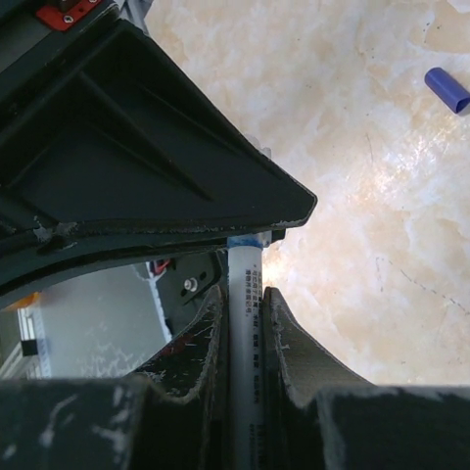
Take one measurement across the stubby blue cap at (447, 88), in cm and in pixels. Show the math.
Physical size ~ 3.2 cm
Endpoints: (429, 70), (466, 107)
Size in pixels = sqrt((466 - 429)**2 + (107 - 70)**2) = 52 px
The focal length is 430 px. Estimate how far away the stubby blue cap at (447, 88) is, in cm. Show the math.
Depth = focal length * physical size / size in pixels = 430 * 3.2 / 52 = 26.5 cm
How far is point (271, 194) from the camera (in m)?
0.13
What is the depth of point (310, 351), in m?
0.09
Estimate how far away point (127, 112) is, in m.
0.12
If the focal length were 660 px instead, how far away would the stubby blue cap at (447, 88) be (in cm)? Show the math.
Depth = focal length * physical size / size in pixels = 660 * 3.2 / 52 = 40.6 cm
